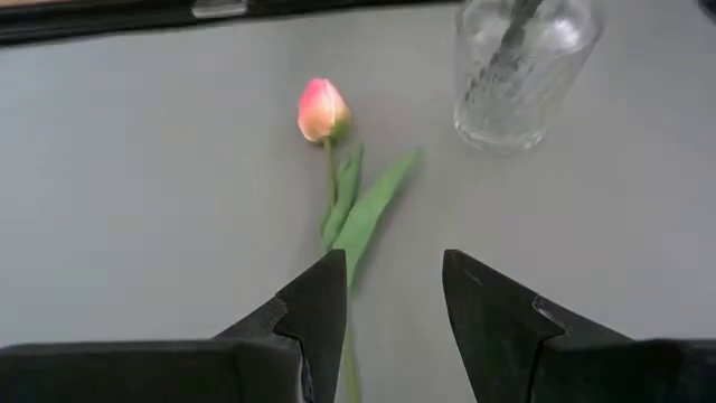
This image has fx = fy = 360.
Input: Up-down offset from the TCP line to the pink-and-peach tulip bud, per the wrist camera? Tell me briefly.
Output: Just 32 millimeters up.
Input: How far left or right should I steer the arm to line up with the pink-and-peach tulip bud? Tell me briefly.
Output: About 34 millimeters to the left, I think.
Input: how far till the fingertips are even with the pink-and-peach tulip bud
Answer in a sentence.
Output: That'd be 137 millimeters.
